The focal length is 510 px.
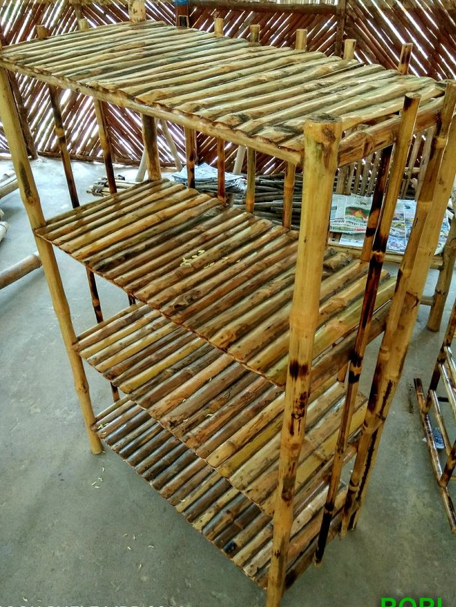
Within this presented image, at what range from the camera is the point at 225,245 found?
179 centimetres

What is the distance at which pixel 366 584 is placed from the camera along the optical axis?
212 cm

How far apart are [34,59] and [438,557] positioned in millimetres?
2478

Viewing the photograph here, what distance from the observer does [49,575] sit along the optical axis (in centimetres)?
218

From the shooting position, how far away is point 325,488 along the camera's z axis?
2231mm

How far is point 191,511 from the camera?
2210mm

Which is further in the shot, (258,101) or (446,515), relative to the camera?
(446,515)

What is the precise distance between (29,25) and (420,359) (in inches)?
187

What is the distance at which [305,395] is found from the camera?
1.25 meters

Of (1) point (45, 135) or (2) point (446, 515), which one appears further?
(1) point (45, 135)

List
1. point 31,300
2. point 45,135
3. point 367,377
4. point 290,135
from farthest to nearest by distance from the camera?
point 45,135, point 31,300, point 367,377, point 290,135

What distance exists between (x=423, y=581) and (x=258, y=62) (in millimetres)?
2089

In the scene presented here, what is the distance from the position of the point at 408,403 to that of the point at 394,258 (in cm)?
89

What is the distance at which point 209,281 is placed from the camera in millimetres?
1622

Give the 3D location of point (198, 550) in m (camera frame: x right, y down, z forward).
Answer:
(-0.13, 1.10, 2.25)

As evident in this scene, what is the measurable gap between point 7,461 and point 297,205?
9.43ft

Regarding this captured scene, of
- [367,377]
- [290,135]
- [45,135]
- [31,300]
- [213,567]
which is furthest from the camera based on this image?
[45,135]

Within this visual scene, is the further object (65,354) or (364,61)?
(364,61)

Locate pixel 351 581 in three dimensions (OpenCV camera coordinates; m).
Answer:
(0.51, 1.16, 2.12)

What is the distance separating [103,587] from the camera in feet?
6.99

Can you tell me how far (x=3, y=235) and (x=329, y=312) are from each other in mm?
3831

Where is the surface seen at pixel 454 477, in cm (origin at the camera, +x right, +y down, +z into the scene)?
(102, 79, 232)

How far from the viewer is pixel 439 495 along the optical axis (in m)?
2.42
